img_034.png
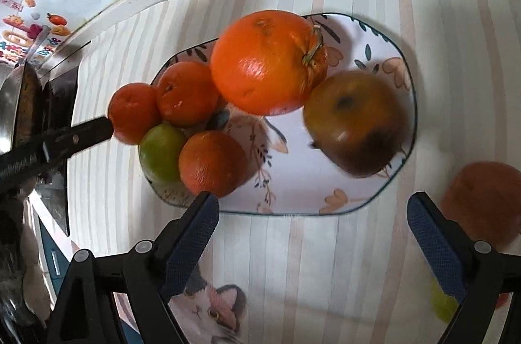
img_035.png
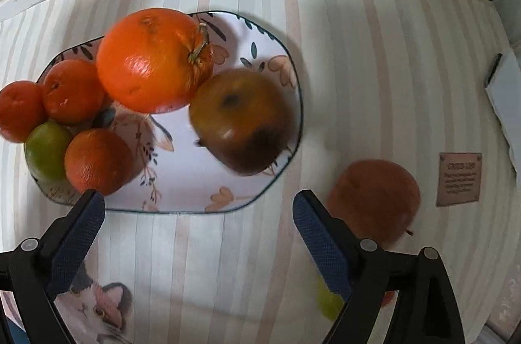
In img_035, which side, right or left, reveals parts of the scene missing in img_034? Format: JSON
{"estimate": "right"}
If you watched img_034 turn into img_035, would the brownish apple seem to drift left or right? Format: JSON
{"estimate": "left"}
